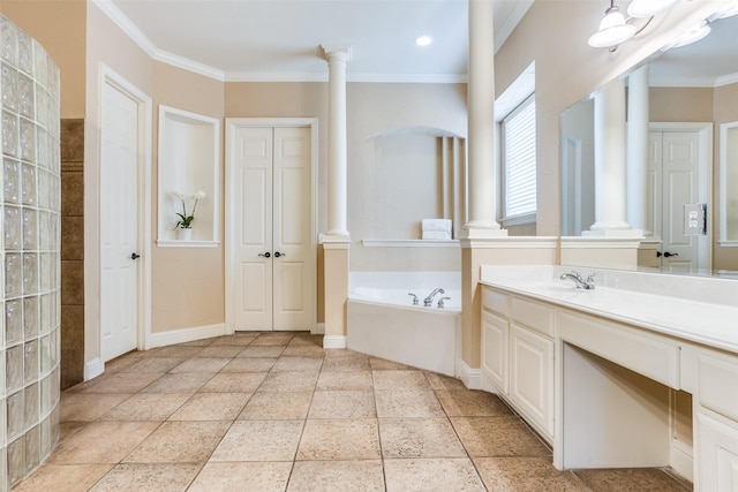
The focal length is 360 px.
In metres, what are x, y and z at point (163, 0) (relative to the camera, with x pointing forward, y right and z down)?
(2.81, -1.60, -1.91)

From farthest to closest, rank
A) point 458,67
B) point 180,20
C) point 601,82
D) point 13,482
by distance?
point 458,67, point 180,20, point 601,82, point 13,482

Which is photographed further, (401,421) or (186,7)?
(186,7)

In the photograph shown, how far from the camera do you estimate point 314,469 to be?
5.02 feet

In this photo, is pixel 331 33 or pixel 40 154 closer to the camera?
pixel 40 154

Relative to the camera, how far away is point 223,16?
2986 mm

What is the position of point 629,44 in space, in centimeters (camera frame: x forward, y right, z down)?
(181, 130, -101)

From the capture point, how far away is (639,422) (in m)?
1.52

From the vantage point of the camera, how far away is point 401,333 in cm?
290

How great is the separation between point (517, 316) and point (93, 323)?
287cm

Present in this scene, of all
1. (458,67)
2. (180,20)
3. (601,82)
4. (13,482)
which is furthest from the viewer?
(458,67)

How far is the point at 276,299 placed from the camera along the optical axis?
155 inches

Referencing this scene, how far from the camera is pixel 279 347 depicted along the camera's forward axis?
3.36 metres

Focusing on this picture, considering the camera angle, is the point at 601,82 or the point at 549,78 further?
the point at 549,78

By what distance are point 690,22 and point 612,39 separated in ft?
1.00

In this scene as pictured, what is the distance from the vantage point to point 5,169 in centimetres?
139

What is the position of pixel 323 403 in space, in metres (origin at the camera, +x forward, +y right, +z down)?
(2.15, -0.27, 0.94)

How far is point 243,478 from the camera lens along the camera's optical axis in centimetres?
147

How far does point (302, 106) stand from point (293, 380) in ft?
9.28

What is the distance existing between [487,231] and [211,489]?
200 centimetres

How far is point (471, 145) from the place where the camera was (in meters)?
2.49

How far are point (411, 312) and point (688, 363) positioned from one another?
197 centimetres

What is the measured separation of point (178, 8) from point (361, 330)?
3046 mm
